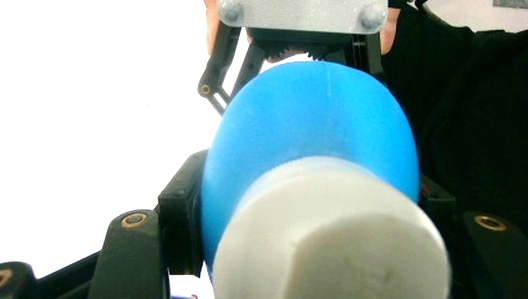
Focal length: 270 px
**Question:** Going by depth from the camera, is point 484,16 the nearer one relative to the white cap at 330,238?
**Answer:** no

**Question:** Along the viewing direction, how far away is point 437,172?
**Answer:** 38.3 centimetres

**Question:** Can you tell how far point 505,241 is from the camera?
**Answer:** 6.3 centimetres

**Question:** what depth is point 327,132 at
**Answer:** 7.0 centimetres

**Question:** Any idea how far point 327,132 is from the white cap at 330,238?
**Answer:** 2.9 centimetres

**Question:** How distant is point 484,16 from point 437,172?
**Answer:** 92.7 centimetres

